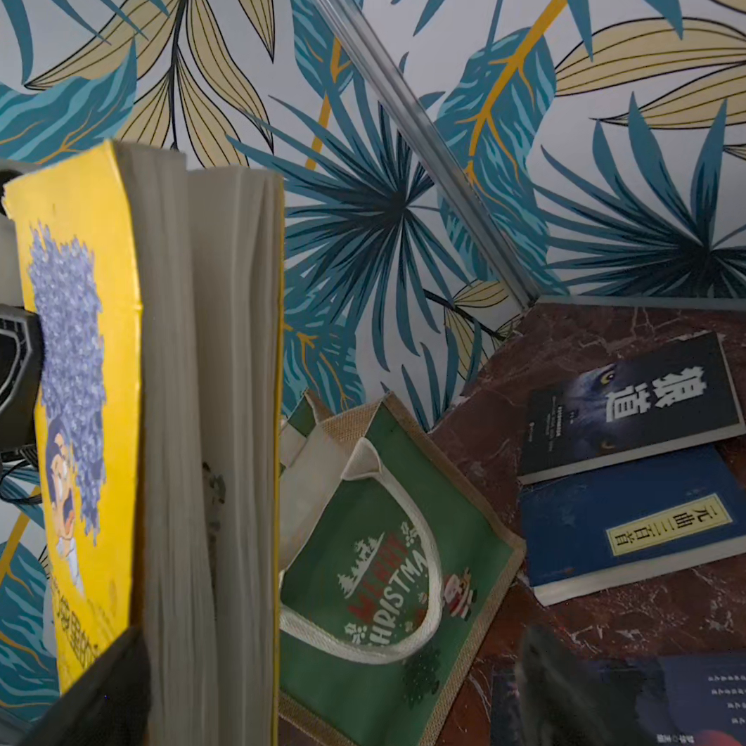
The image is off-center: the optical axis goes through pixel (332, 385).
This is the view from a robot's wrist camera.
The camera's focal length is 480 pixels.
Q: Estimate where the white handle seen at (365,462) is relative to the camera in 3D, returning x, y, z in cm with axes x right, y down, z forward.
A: 3.2, 6.7, 40.3
